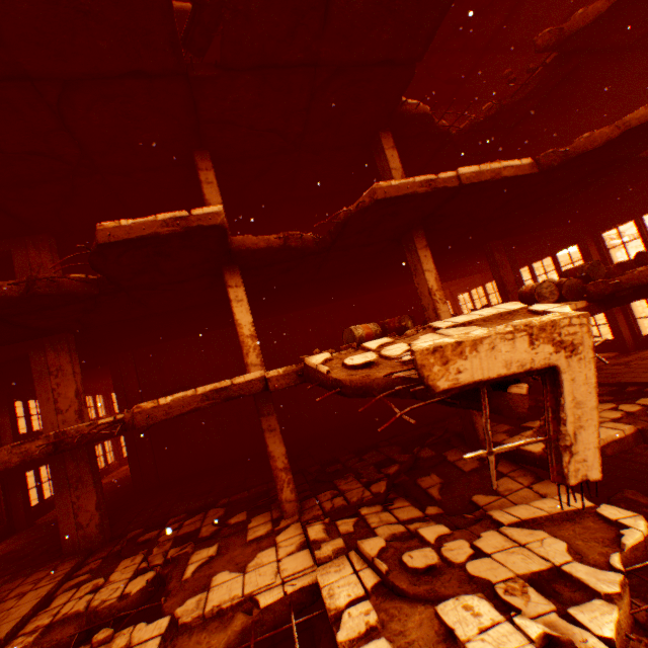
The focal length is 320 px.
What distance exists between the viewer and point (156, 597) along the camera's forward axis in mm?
10688

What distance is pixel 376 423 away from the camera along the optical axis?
13070mm

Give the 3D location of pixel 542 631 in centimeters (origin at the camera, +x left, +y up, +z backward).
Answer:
(-206, -290, -306)

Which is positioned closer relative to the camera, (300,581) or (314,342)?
(300,581)

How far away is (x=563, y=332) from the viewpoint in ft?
9.70

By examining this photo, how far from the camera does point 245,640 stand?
4.34m

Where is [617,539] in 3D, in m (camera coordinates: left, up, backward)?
(-4.18, -3.07, -4.62)

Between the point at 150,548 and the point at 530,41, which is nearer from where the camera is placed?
the point at 150,548

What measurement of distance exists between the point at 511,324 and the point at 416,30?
22.3 feet

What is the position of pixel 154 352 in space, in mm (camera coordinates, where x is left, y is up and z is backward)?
(7361, -1252, -14062)

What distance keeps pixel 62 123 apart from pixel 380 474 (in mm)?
10030

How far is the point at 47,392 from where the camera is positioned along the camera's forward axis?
8.73m

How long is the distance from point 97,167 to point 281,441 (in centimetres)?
769

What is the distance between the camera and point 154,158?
782 centimetres

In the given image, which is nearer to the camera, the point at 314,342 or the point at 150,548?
the point at 150,548

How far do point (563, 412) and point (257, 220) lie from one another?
11.2 meters

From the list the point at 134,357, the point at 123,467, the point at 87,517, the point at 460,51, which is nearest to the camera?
the point at 87,517

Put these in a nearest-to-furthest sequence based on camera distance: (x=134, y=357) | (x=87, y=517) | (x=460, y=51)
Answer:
(x=87, y=517) → (x=460, y=51) → (x=134, y=357)

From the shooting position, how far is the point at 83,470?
28.2 feet

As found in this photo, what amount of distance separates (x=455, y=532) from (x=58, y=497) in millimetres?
9596

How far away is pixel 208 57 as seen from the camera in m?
8.77

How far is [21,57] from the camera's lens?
16.5 ft

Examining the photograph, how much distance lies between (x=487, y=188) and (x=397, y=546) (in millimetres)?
7454
